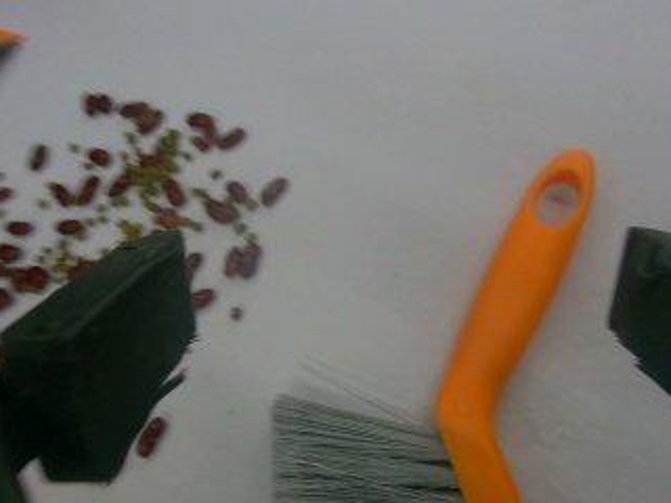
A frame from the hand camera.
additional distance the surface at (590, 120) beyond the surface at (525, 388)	3 cm
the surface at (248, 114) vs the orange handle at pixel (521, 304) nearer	the orange handle at pixel (521, 304)
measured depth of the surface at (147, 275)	8 cm
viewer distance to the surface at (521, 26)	22 cm
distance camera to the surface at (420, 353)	17 cm
